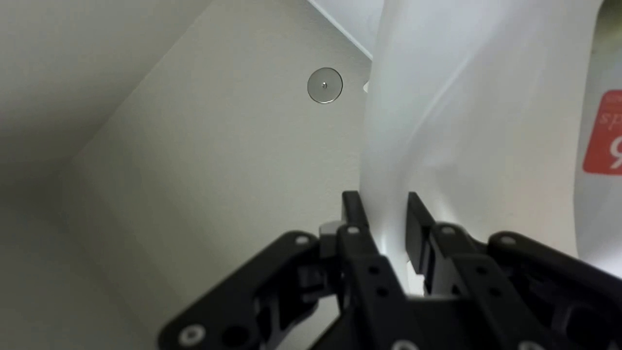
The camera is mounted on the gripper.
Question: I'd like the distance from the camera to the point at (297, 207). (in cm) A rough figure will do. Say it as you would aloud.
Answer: One hundred four centimetres

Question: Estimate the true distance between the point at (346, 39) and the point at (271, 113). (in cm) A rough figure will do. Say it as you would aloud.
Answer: Thirty centimetres

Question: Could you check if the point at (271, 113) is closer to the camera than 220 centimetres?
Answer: Yes

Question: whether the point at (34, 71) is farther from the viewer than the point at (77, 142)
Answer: No

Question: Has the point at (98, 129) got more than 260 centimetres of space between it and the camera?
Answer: No

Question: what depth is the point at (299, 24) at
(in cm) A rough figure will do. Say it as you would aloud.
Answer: One hundred four centimetres

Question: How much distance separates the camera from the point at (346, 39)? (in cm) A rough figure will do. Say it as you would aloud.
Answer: One hundred one centimetres

